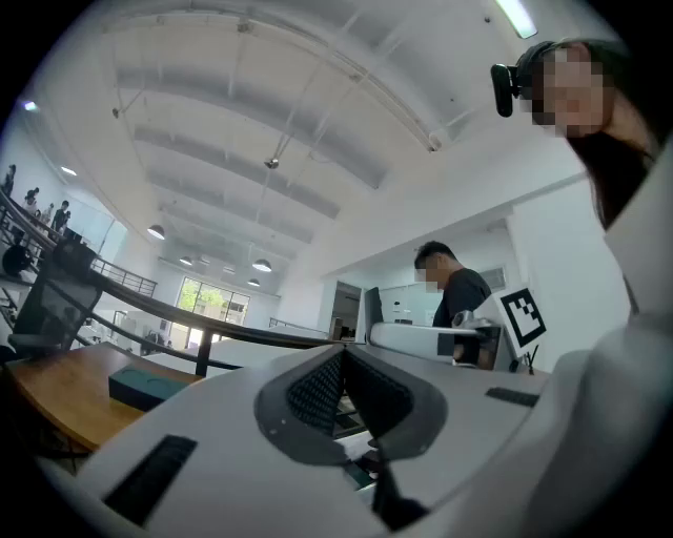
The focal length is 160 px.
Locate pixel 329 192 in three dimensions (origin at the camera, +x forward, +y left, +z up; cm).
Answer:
(337.3, 22.5, 173.3)

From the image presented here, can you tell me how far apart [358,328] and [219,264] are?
18.861ft

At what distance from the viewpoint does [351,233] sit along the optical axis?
9.770ft

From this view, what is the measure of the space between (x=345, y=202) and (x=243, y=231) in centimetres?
342.9

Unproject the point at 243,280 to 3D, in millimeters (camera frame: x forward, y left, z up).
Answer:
(5970, 3986, -455)

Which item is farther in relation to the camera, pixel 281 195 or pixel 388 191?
pixel 281 195

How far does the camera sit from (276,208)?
3835 millimetres

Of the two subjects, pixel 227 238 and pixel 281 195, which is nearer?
pixel 281 195

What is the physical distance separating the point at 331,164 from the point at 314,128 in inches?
25.72

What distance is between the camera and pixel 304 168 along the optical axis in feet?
9.089

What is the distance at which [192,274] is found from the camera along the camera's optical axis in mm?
4910

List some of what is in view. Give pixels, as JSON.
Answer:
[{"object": "teal container", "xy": [146, 384]}]

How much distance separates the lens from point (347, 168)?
8.014 ft

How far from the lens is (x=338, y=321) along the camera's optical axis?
106.95 inches

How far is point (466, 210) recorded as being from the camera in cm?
123.4

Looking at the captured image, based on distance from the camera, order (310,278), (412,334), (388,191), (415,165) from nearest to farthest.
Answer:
(412,334) → (415,165) → (388,191) → (310,278)

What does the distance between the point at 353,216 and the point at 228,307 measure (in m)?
5.978

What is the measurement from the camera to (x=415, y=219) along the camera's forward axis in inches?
69.69
